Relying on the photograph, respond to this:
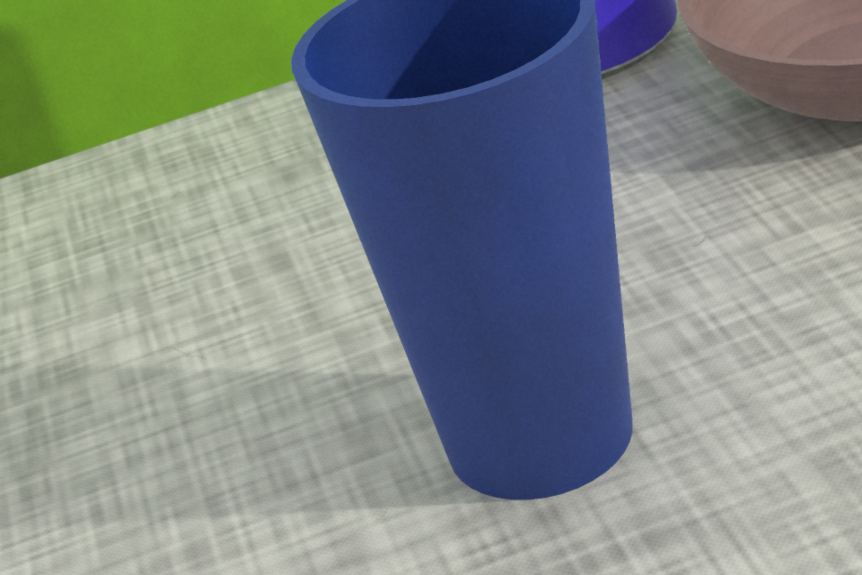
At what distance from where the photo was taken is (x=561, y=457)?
417 millimetres

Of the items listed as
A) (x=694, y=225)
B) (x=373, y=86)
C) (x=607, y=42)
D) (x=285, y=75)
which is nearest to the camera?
(x=373, y=86)

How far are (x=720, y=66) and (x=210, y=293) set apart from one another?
164 mm

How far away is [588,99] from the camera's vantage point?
14.79 inches

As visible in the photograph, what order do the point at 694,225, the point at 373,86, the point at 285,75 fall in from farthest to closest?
the point at 285,75, the point at 694,225, the point at 373,86

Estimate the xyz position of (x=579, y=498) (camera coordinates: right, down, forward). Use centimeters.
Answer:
(3.5, 4.9, 42.1)

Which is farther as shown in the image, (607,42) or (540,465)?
(607,42)

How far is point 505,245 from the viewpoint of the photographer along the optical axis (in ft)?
1.241

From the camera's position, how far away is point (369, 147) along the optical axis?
0.368 meters

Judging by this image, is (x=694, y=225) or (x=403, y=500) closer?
(x=403, y=500)

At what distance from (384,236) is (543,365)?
0.154 ft

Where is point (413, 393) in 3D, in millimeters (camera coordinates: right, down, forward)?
(-5, 28, 470)

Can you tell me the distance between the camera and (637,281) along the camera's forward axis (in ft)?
1.606

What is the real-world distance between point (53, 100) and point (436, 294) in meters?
0.487

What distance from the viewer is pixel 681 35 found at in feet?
1.980

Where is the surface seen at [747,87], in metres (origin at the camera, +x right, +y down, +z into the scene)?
(0.091, -0.058, 0.520)

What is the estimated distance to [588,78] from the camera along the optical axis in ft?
1.226

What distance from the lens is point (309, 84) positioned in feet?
1.228

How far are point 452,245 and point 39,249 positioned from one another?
0.786 ft

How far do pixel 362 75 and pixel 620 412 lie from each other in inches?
3.91

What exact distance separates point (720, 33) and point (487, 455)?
7.78 inches

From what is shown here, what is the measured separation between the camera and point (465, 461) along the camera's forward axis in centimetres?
42.6
